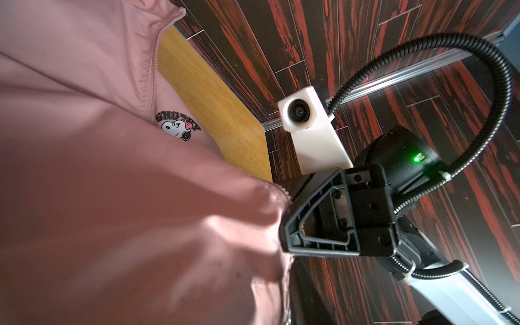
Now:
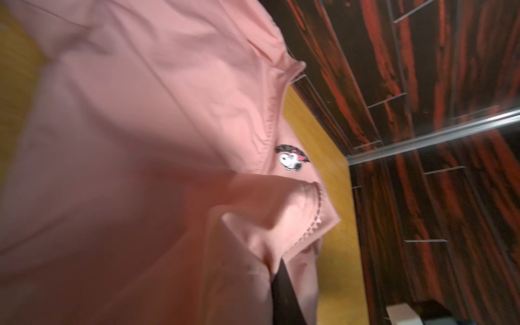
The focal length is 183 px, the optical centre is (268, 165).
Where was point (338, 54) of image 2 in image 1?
[236, 9]
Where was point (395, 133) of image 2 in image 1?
hidden
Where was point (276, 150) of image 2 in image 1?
[157, 118]
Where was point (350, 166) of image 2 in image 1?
[266, 133]
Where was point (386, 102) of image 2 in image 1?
[289, 68]
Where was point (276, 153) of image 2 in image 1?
[157, 121]
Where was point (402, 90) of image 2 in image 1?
[301, 57]
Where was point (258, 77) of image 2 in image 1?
[116, 22]
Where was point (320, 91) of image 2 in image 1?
[225, 53]
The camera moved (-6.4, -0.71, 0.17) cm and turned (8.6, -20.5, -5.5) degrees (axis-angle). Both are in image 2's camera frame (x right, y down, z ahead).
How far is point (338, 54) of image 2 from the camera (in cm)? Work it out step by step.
In image 1: (236, 9)
Lens distortion: small, but non-square pixels can throw off triangulation
Depth by eye ≈ 48.6 cm
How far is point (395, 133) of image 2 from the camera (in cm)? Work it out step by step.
In image 1: hidden, so can't triangulate
Depth by eye ≈ 73.4 cm
